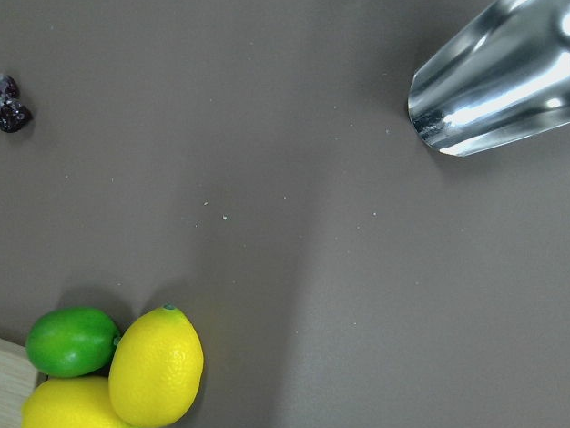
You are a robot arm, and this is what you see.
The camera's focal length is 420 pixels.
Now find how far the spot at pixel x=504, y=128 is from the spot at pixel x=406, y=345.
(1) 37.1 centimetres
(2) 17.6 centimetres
2
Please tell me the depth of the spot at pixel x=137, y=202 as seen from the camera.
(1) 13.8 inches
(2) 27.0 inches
1
